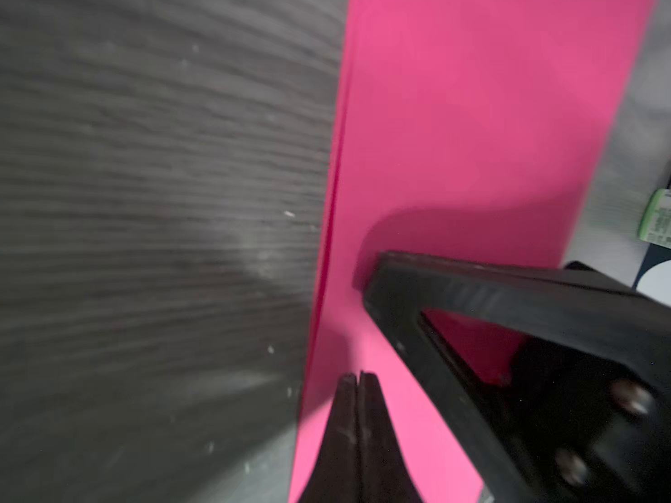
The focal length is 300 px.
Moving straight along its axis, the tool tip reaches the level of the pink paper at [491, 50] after 2.8 centimeters.
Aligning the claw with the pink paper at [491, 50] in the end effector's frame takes 3.7 centimeters right and 8.9 centimeters up.
